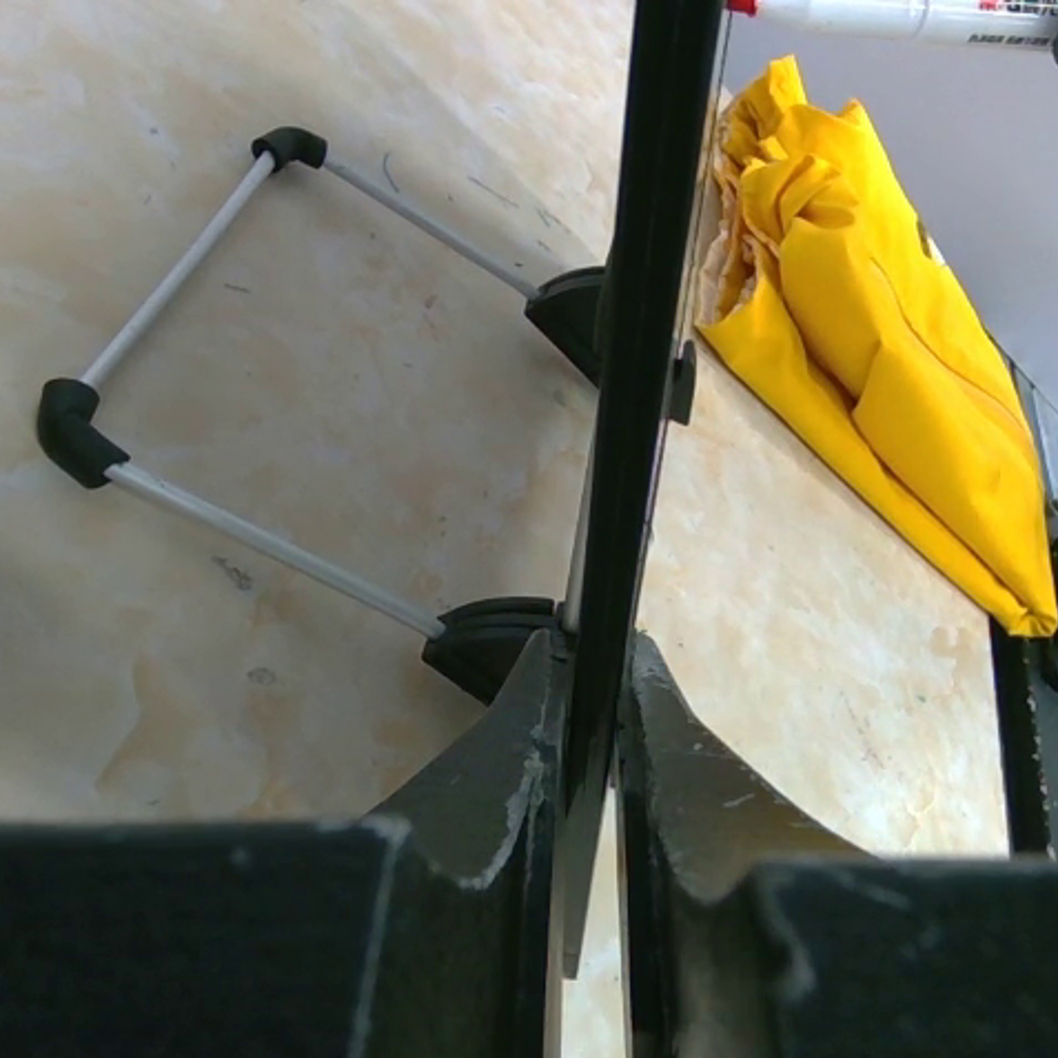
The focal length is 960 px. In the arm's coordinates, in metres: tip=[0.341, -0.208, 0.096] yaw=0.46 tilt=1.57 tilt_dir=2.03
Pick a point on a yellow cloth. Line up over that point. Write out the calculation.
Yellow cloth: pixel (841, 322)
Spot straight below the gripper: (352, 837)
Error right in the picture ~ 0.174 m
Error up in the picture ~ 0.271 m
Picture right, in the arm's axes = (cos(yaw), sin(yaw)) = (cos(0.46), sin(0.46)) = (0.896, 0.444)
Picture up, in the arm's axes = (-sin(yaw), cos(yaw)) = (-0.444, 0.896)
Move = error right * picture right + error up * picture up = 0.174 * (0.896, 0.444) + 0.271 * (-0.444, 0.896) = (0.036, 0.320) m
Goal = tip + move = (0.341, -0.208) + (0.036, 0.320) = (0.377, 0.112) m
Length of the move = sqrt(0.036**2 + 0.320**2) = 0.322 m
Already lined up (within 0.02 m)? 0.322 >= 0.02, so no
